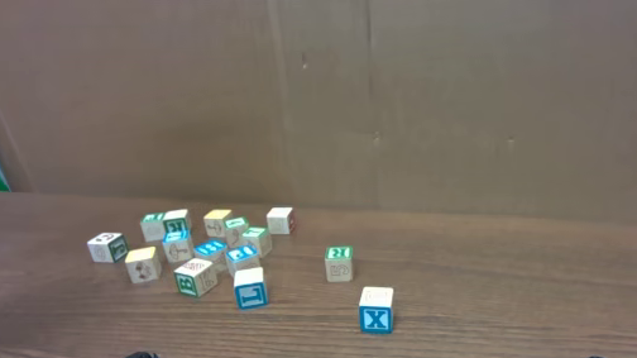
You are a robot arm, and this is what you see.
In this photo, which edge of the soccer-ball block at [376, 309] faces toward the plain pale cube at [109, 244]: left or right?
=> Left.
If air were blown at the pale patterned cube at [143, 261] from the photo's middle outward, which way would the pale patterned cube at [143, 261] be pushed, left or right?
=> Left.
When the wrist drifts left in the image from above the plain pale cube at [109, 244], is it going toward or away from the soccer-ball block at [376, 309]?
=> Away from.
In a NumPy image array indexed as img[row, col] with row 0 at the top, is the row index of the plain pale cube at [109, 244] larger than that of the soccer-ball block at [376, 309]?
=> No.
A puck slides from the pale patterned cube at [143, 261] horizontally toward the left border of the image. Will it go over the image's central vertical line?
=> No.
